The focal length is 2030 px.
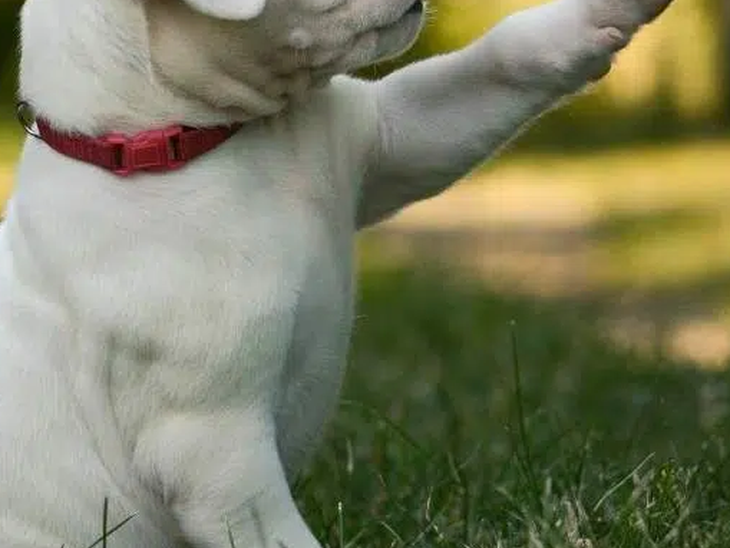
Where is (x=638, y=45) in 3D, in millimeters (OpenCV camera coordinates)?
(2631, -2204, 19738)

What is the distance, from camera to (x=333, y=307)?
300 cm

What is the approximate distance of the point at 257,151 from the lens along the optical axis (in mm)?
2968

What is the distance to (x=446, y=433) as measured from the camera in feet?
14.3

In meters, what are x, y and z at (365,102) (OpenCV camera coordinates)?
(0.00, -0.27, 3.14)

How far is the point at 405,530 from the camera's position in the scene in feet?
11.3

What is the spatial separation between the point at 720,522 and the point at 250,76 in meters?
0.96

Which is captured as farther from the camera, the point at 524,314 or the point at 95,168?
the point at 524,314

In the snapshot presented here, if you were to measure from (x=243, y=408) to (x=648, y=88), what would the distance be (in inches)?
655

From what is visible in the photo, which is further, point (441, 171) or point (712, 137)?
point (712, 137)

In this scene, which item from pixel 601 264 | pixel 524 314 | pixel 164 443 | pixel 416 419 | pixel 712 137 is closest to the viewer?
pixel 164 443

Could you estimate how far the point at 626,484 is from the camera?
11.1 ft

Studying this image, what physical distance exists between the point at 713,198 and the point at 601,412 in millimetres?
7623

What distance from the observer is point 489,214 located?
40.9 feet

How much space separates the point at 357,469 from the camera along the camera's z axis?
13.2 ft

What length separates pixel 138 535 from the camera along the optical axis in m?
3.05

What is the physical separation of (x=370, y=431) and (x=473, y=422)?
0.38m

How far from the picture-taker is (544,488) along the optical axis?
330 cm

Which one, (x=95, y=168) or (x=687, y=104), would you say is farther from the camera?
(x=687, y=104)

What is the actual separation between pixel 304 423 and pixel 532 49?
0.67m

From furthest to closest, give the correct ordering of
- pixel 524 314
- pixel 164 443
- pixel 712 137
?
pixel 712 137
pixel 524 314
pixel 164 443

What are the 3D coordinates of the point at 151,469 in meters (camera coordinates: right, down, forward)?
(-0.31, 0.28, 2.90)

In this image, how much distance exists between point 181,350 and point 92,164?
12.5 inches
